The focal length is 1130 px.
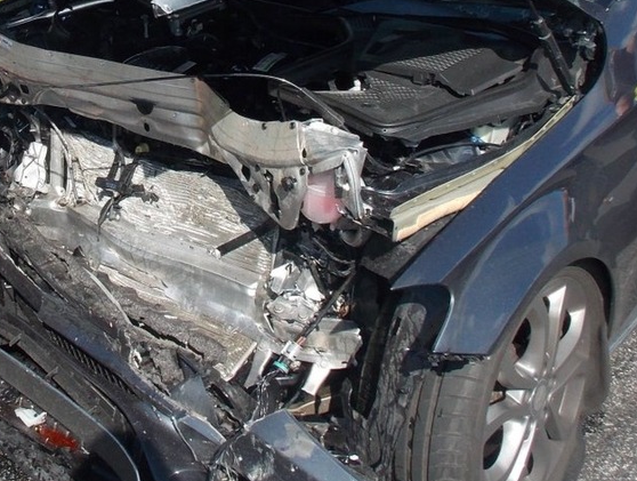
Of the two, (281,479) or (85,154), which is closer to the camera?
(281,479)

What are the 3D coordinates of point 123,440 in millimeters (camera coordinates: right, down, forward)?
(-456, 467, 2646)

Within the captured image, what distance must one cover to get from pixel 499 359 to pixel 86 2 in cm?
189

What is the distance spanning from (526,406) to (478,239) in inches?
21.2

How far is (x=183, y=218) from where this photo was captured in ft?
10.2

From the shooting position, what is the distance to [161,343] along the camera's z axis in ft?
9.42

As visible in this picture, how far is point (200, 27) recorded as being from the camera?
3473mm

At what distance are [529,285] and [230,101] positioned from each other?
1.00 metres

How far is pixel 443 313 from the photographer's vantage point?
262 cm

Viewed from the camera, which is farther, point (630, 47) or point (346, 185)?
point (630, 47)

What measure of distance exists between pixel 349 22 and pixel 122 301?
3.46 ft

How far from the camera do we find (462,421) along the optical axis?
2.66 m

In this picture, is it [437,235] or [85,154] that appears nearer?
[437,235]

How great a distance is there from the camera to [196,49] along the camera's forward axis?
11.0ft

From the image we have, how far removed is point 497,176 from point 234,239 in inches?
28.0

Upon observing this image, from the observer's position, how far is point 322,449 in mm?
2458

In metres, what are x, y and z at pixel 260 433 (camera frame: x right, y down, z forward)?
(-0.13, 0.41, 2.45)

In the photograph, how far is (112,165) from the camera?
3228mm

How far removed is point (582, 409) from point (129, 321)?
1246 mm

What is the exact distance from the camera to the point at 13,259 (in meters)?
3.08

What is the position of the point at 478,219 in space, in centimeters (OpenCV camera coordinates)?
(37, -5, 266)
